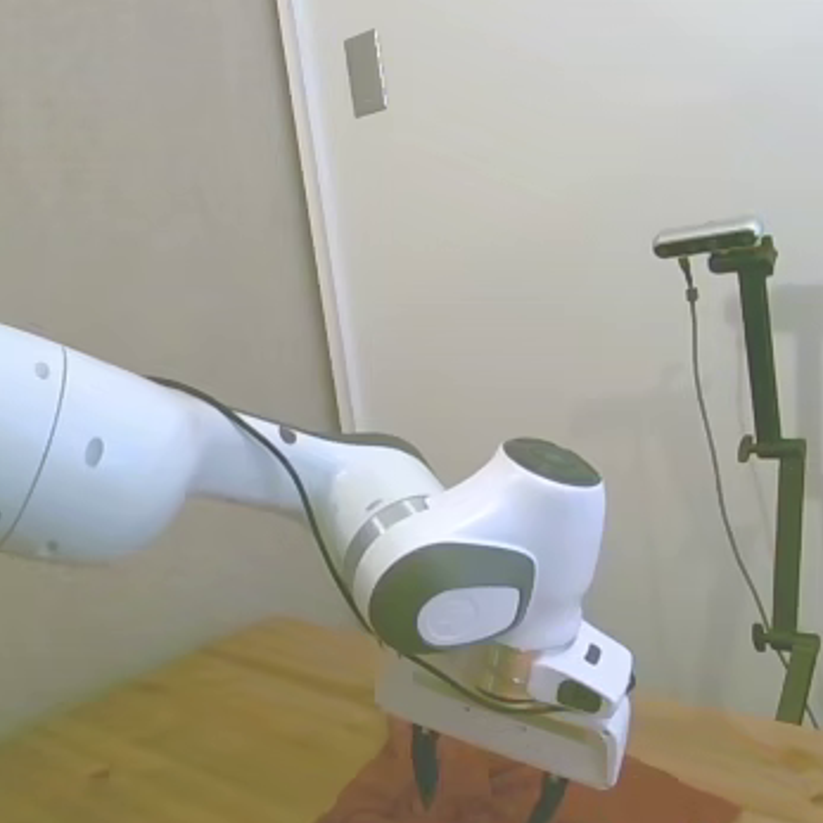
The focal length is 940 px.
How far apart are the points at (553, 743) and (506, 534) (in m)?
0.198
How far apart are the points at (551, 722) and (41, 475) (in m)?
0.415
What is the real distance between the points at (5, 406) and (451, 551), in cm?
26.4
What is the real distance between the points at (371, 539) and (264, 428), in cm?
10.3
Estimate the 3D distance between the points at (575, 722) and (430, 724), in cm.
11.8
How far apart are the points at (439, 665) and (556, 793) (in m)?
0.139
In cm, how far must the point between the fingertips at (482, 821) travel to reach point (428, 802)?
4.9
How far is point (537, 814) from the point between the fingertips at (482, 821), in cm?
6.1
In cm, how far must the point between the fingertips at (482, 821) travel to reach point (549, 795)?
8.2
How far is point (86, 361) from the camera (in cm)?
46.5
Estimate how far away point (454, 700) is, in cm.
72.1
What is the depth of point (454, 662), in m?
0.706
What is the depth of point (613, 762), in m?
0.684
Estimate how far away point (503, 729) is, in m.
0.714
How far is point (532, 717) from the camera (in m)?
0.703
